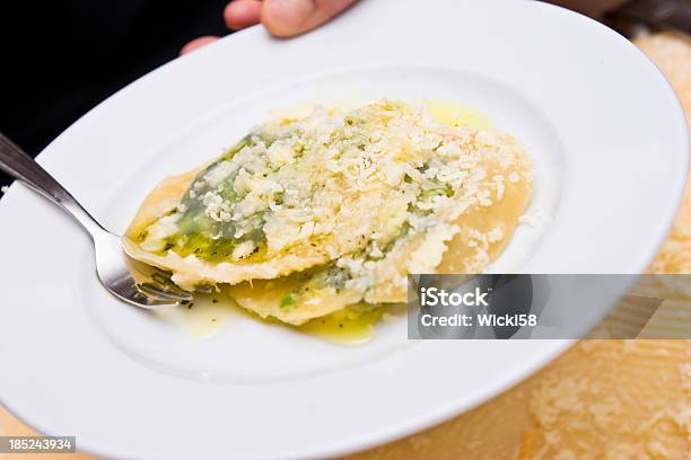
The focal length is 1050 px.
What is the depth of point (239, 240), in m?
0.40
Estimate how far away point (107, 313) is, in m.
0.39
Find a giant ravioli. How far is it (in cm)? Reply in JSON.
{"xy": [337, 210], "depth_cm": 38.8}
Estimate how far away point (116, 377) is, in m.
0.36
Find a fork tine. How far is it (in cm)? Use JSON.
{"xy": [164, 292], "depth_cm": 39.7}
